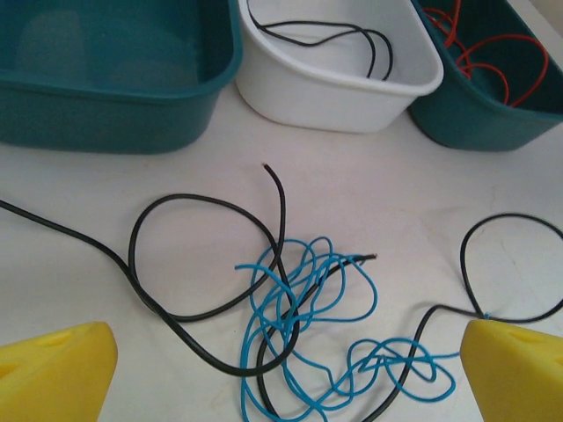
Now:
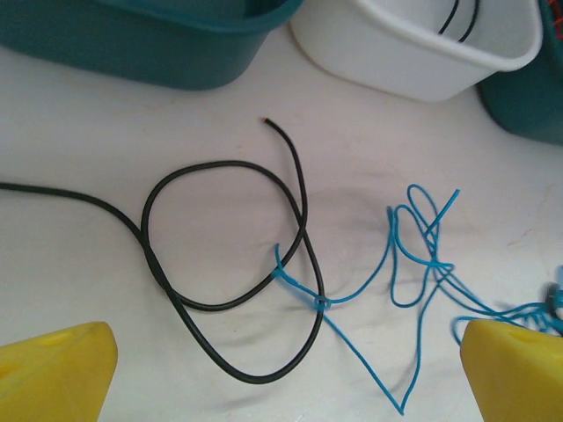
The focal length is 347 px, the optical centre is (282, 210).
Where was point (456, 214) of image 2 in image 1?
[416, 221]
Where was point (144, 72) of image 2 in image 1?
[119, 143]
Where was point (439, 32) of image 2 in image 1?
[367, 76]
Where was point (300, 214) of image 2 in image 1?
[273, 242]
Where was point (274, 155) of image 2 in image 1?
[243, 195]
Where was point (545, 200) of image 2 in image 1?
[495, 198]
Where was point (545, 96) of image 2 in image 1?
[463, 110]
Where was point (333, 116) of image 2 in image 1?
[289, 156]
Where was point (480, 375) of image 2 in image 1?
on the gripper
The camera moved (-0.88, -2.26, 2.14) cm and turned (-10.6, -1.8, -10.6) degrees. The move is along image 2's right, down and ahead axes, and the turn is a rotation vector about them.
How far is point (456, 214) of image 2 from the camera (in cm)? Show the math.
Match in image 1: (416, 221)
Lens distortion: small
With the camera's turn undone = (416, 221) rotated by (10.6, 1.8, 10.6) degrees = (431, 183)
Disparity in y = 183 − 214 = -31 px
Pixels from centre = 183 − 210 = -27 px
Depth = (focal length × move down − pixels from centre × move ahead) ÷ disparity = (347 × (-2.26) − (-27) × 2.14) ÷ (-31) = (-784.22 − (-57.78)) ÷ (-31) = -726.44 ÷ (-31) = 23.4 cm
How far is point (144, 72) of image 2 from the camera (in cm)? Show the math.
Match in image 1: (119, 143)
Lens distortion: small
With the camera's turn undone = (119, 143) rotated by (10.6, 1.8, 10.6) degrees = (144, 45)
Disparity in y = 45 − 72 = -27 px
Pixels from centre = 45 − 210 = -165 px
Depth = (focal length × move down − pixels from centre × move ahead) ÷ disparity = (347 × (-2.26) − (-165) × 2.14) ÷ (-27) = (-784.22 − (-353.1)) ÷ (-27) = -431.12 ÷ (-27) = 16.0 cm
